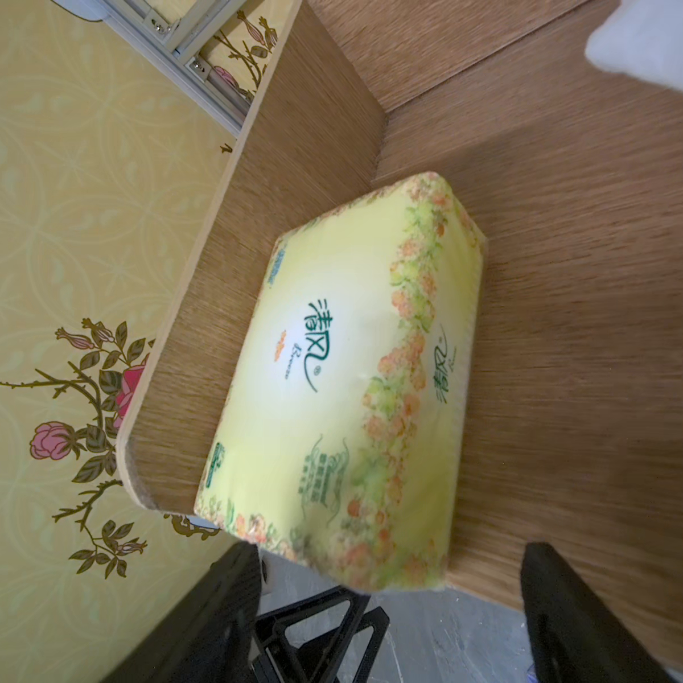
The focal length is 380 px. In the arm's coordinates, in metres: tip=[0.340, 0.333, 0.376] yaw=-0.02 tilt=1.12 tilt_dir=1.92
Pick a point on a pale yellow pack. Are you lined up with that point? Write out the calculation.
Pale yellow pack: at (332, 465)
Where the gripper would land if it went straight down: (471, 569)
Error right in the image: about -0.013 m
Error up in the image: about 0.023 m
Image right, in the arm's axes = (cos(yaw), sin(yaw)) = (cos(-0.02), sin(-0.02)) = (1.000, -0.020)
Image up, in the arm's axes = (-sin(yaw), cos(yaw)) = (0.020, 1.000)
Move = error right * image right + error up * image up = -0.013 * (1.000, -0.020) + 0.023 * (0.020, 1.000) = (-0.013, 0.023) m
Goal = tip + move = (0.340, 0.333) + (-0.013, 0.023) = (0.327, 0.356) m
Distance to move = sqrt((-0.013)^2 + 0.023^2) = 0.026 m
Lined up (within 0.02 m)? 0.026 >= 0.02, so no
